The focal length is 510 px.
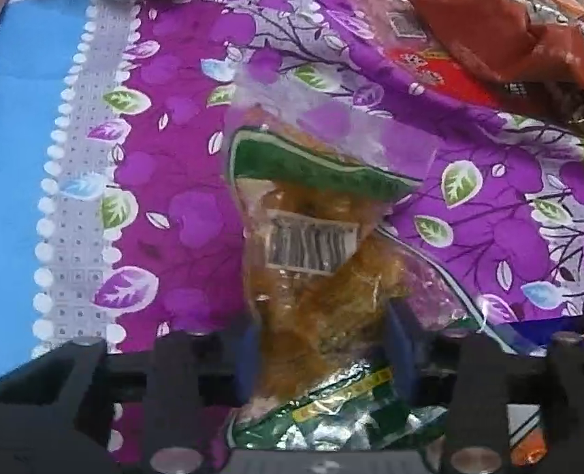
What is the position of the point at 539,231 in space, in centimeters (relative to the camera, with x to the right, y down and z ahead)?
(10.5, -0.1, 20.0)

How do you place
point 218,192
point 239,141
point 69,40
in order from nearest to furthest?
point 239,141 → point 218,192 → point 69,40

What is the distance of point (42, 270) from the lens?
16.2 cm

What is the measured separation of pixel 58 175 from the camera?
18.2 cm

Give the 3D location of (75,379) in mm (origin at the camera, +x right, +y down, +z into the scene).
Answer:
(-38, 25, 81)

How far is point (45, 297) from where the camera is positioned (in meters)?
0.16

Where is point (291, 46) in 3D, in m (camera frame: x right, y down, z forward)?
(-0.001, -0.087, 0.223)

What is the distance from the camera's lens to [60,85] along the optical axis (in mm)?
207

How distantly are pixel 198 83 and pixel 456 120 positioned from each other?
116 mm

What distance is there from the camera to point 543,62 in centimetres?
19.8

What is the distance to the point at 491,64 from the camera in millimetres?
227

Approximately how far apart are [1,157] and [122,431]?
0.395 feet

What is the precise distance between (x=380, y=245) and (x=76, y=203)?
0.11 m

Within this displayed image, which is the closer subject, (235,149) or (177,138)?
(235,149)

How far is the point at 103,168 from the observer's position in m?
0.19

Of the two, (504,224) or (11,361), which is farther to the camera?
(504,224)

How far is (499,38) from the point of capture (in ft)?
0.71

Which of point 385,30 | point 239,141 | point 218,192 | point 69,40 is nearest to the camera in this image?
point 239,141

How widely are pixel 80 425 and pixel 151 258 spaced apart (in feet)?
0.34

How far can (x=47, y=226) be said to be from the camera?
0.17 meters

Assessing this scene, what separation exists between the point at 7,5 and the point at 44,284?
0.17 metres

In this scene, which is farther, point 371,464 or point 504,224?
point 504,224

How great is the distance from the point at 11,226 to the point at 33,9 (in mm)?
139
